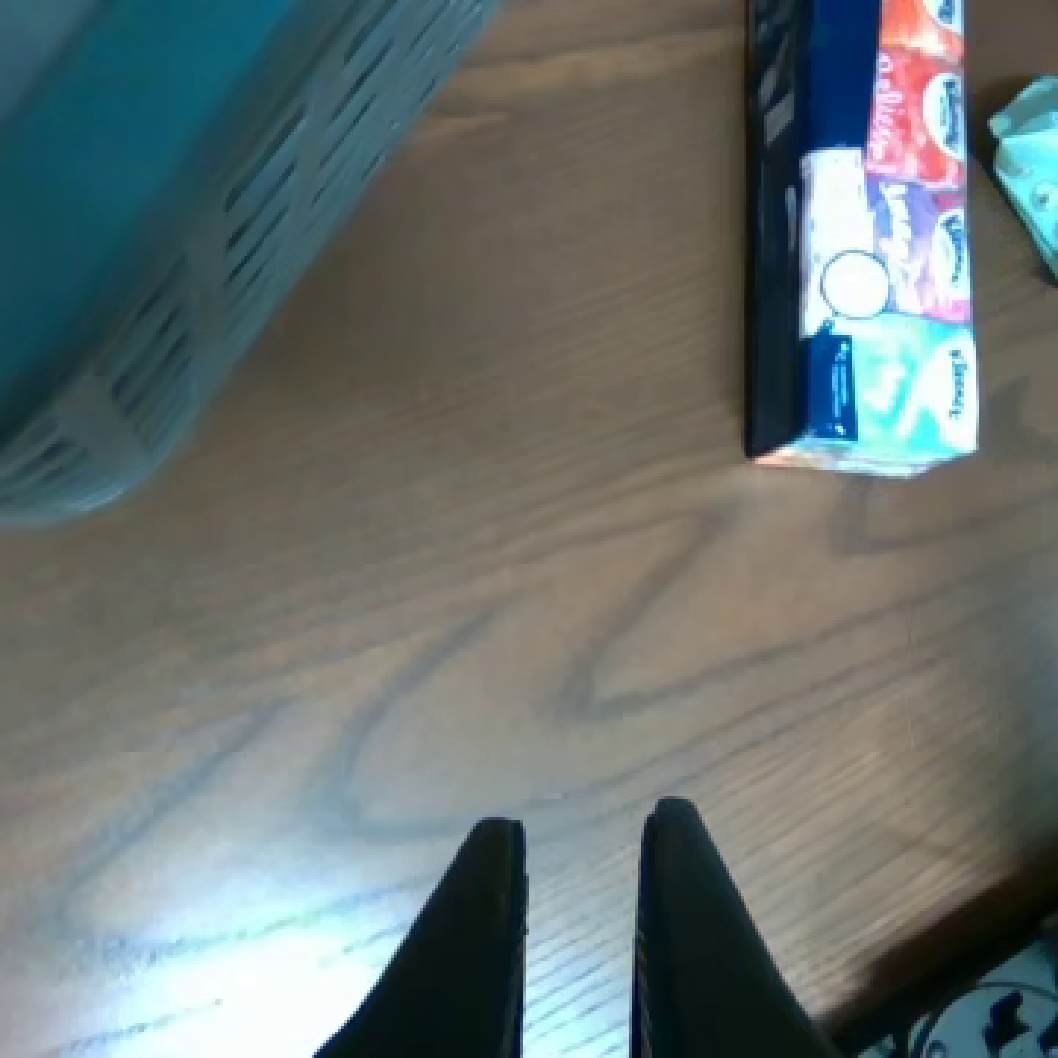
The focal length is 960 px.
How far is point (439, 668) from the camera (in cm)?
35.2
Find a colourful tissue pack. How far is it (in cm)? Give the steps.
Location: (865, 380)
Endpoints: (753, 238), (968, 238)
Size in pixels = 968 - 753 = 215 px
Actual size: about 8.2 cm
Distance from the camera = focal length * actual size / size in pixels = 960 * 8.2 / 215 = 36.6 cm
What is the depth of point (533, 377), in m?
0.377
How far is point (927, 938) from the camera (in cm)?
39.0
